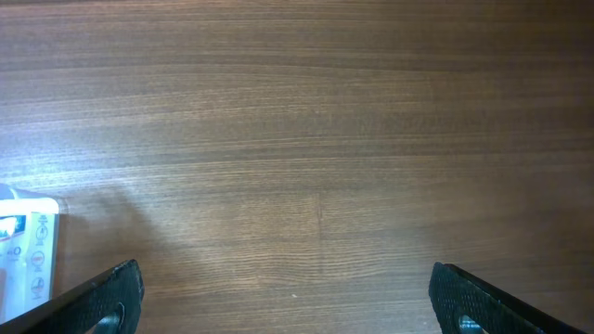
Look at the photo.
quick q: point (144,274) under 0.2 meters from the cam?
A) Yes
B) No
B)
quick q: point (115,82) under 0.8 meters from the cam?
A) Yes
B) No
A)
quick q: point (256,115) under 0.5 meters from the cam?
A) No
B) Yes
B)
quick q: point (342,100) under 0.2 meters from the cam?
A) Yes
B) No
B)
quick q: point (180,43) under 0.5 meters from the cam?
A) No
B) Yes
B)
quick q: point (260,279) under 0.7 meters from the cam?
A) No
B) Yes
B)
